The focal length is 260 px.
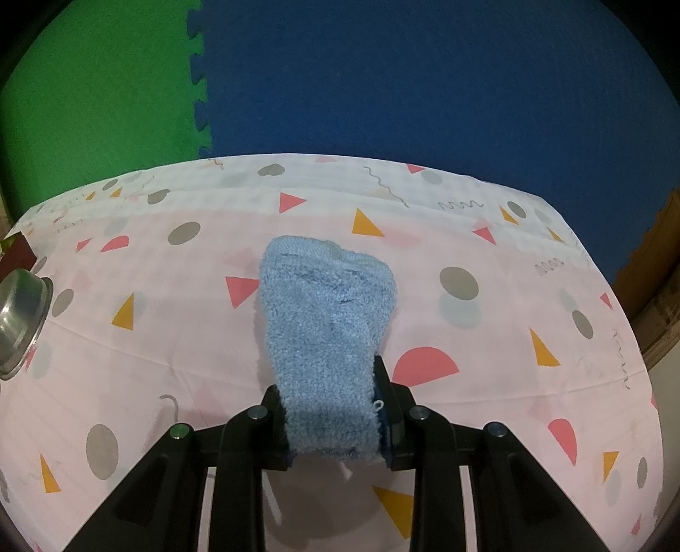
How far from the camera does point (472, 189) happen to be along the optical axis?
0.28 meters

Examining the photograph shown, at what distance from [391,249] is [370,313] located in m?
0.08

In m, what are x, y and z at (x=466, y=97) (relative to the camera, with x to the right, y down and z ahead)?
(0.165, -0.247, 0.229)

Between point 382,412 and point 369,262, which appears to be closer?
point 382,412

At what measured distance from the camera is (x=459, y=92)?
0.23 metres

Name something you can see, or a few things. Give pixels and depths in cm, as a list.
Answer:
- pink patterned cloth (488, 339): 14.2 cm
- fluffy blue sock (327, 314): 11.2 cm

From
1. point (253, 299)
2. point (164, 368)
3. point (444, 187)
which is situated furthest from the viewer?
point (444, 187)

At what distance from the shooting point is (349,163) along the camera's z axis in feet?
0.94

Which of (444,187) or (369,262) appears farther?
(444,187)

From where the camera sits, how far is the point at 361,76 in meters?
0.23

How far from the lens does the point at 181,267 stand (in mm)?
166

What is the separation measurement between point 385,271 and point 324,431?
0.09 meters

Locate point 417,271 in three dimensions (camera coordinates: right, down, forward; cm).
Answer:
(5.7, -1.5, 17.6)

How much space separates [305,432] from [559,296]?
0.24m

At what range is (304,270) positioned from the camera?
122 mm

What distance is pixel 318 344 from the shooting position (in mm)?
101

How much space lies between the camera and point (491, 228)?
22.8cm

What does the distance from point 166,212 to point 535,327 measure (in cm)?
33.9
